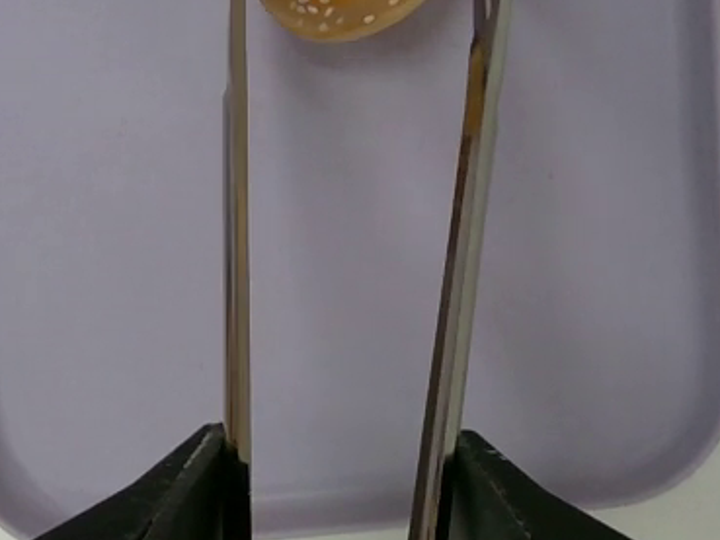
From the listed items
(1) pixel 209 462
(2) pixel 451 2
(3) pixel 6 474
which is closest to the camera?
(1) pixel 209 462

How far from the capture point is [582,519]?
9.5 centimetres

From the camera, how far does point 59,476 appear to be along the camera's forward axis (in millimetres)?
226

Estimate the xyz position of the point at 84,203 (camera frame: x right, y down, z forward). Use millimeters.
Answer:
(-77, -19, 216)

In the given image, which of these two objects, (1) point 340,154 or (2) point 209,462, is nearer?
(2) point 209,462

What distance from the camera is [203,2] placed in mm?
208

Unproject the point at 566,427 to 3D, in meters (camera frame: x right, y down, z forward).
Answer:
(0.059, 0.045, 0.217)

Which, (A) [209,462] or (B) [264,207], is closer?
(A) [209,462]

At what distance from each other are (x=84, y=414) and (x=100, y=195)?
6.5 cm

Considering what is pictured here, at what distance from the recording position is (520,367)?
216mm

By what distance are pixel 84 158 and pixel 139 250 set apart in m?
0.029

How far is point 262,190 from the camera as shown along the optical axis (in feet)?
0.700

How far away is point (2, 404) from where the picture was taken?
22.4cm

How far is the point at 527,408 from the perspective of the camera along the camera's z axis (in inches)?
8.54

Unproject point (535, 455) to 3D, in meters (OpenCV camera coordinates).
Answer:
(0.050, 0.053, 0.218)

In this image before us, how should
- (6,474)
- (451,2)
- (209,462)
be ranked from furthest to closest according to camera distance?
1. (6,474)
2. (451,2)
3. (209,462)

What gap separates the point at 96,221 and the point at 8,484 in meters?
0.086

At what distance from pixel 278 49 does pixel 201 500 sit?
5.20 inches

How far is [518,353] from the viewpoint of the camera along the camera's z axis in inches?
8.47

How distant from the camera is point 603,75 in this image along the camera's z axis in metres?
0.206

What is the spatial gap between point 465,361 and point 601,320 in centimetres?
3.9

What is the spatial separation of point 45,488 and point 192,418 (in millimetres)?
52

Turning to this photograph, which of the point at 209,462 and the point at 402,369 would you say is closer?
the point at 209,462
